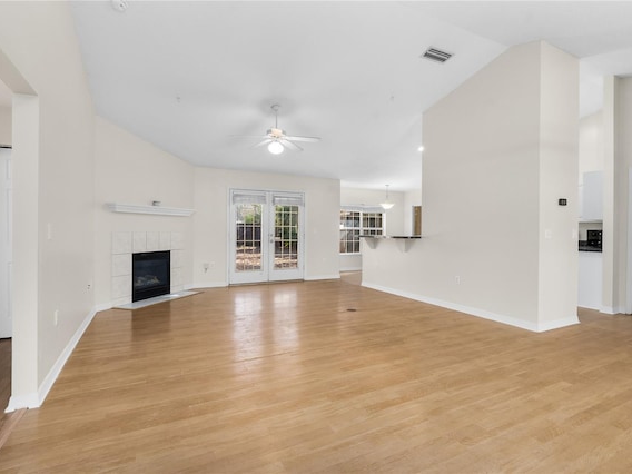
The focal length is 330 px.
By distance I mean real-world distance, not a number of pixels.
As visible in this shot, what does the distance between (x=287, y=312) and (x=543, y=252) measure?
11.0 ft

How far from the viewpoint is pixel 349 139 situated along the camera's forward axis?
6.19 m

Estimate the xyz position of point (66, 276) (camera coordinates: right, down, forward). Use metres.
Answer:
(-2.29, 0.36, 3.18)

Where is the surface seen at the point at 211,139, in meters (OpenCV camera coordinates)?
(-1.78, -1.68, 5.84)

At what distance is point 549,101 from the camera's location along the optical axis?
379 cm

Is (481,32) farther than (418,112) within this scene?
No

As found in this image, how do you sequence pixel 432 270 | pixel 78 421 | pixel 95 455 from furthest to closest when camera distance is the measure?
pixel 432 270
pixel 78 421
pixel 95 455

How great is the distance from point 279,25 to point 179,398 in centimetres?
348

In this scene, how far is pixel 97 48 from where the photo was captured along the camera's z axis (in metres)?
3.59

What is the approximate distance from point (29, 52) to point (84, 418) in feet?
7.68

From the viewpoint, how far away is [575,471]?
1.56 metres

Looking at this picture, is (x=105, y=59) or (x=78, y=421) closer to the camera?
(x=78, y=421)

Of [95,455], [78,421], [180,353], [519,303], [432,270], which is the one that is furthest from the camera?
[432,270]

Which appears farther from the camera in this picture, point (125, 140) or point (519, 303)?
point (125, 140)

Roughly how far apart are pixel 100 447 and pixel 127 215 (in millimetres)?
4243

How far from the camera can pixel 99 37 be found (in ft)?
11.3

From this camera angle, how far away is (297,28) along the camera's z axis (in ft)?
11.4

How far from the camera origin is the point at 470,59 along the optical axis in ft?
14.0

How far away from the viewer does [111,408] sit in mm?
2231

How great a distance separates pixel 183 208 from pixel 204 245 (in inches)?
38.4

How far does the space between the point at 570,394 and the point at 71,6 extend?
5151 mm

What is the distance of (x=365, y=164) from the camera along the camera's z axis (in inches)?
293

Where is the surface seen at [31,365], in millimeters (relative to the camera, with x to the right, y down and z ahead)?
(-1883, 854, 2310)
